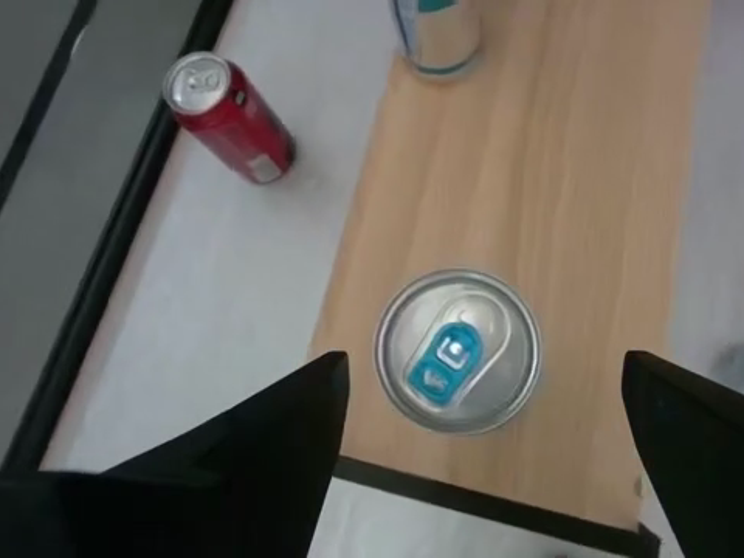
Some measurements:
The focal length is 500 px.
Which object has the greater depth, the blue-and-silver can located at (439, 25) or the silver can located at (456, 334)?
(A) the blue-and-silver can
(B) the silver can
(A) the blue-and-silver can
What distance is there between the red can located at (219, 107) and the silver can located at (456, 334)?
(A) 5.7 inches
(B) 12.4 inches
(B) 12.4 inches
